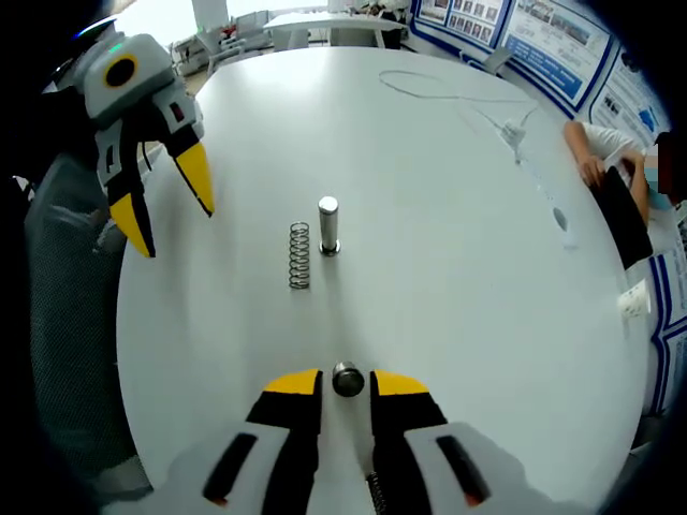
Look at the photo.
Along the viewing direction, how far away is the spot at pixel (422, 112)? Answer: roughly 283 mm
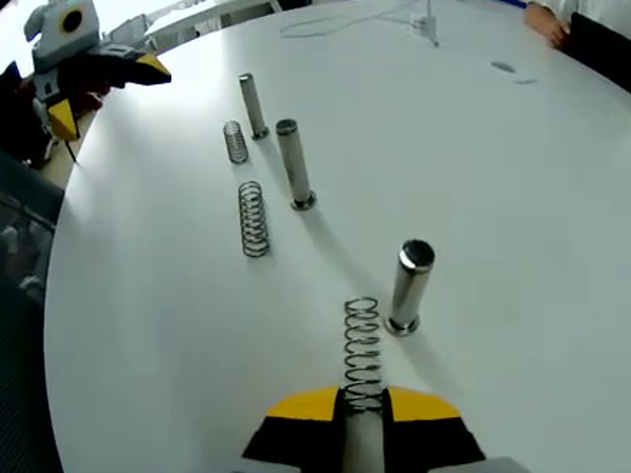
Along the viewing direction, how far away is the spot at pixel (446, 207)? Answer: roughly 173 mm
